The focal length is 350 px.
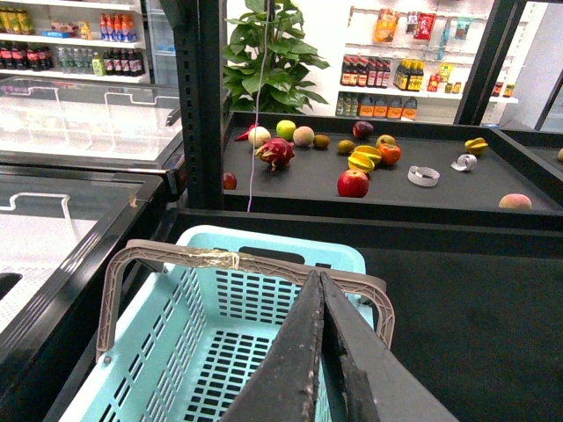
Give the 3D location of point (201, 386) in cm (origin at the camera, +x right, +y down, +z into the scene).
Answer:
(-12.6, 26.7, 54.6)

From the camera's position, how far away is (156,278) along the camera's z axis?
45.8 cm

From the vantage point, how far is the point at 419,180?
120.9 centimetres

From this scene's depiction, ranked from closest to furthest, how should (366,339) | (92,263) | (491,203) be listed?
(366,339)
(92,263)
(491,203)

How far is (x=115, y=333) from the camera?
1.250 feet

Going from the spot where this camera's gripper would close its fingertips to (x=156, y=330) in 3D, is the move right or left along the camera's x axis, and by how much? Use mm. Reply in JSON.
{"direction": "left", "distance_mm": 171}

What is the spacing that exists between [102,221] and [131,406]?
35.6cm

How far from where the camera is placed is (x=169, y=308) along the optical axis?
1.600 ft

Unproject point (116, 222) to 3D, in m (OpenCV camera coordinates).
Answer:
(-0.302, 0.013, 0.640)

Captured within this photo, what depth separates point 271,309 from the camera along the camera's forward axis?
634mm

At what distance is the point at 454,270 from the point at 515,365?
0.827 feet

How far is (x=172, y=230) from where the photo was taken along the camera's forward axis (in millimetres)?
804

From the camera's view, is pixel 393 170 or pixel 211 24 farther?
pixel 393 170

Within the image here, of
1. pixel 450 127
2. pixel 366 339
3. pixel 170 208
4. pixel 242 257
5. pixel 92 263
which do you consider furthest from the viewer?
pixel 450 127

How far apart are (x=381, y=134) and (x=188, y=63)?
3.513ft

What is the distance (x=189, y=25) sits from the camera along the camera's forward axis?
2.125 ft

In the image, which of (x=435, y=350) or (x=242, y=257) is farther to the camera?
(x=435, y=350)

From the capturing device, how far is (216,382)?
555mm

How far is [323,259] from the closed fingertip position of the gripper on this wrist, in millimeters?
466

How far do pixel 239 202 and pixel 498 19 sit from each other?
1.576 metres

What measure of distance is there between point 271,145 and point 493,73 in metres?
1.313

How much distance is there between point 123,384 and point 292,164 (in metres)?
0.982

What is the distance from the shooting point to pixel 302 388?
0.060 meters

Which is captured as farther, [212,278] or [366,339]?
[212,278]

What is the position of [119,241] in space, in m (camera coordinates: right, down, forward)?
(-0.277, 0.044, 0.596)

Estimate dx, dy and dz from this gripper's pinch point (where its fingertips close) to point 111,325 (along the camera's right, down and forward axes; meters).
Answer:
(-0.182, 0.091, 0.254)

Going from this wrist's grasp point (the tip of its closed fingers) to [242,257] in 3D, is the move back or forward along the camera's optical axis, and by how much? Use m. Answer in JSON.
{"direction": "forward", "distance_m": 0.228}
